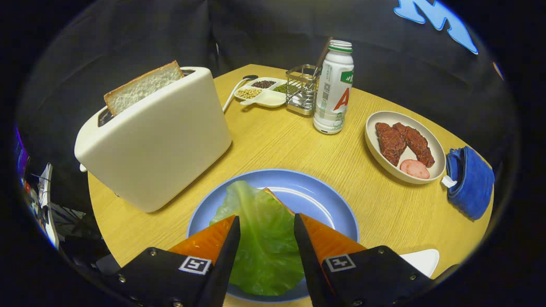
<question>distance from camera to the spot at pixel 236,111? Use millimetres. Return JSON.</question>
<answer>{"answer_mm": 411}</answer>
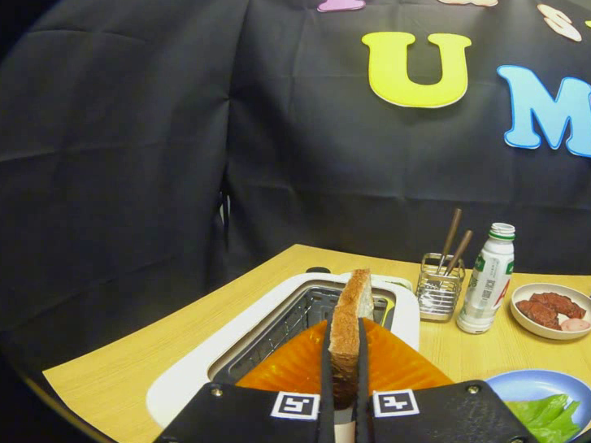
<question>distance from camera to the table seen at 161,337? Use millimetres. Return JSON.</question>
<answer>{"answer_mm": 355}</answer>
